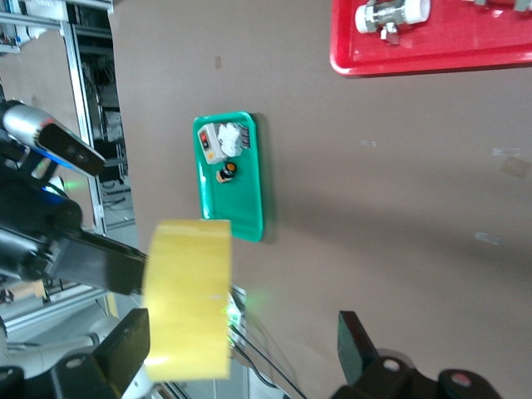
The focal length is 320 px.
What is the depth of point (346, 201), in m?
0.653
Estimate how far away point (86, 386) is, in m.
0.094
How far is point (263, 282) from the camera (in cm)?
90.3
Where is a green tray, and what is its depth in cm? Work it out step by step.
Pixel: (235, 201)
Edges: (222, 114), (235, 236)
Span in pixels = √((235 - 222)² + (236 - 114)²) = 123 px
Real span ≈ 34.0 cm
Depth = focal length × real span / span in pixels = 320 × 34.0 / 123 = 88.5 cm
